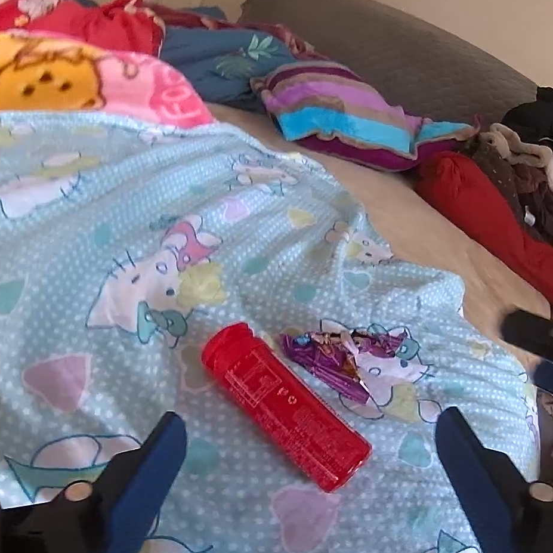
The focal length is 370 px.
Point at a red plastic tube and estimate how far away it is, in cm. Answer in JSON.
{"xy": [283, 407], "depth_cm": 16.4}
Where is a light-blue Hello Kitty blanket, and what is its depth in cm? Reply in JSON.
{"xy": [9, 279], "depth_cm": 15.5}
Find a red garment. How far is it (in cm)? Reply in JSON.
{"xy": [497, 219], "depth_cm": 71.7}
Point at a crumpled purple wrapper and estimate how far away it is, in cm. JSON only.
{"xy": [336, 357], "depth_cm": 22.6}
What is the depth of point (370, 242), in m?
0.387
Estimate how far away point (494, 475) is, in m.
0.074
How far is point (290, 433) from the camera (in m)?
0.161
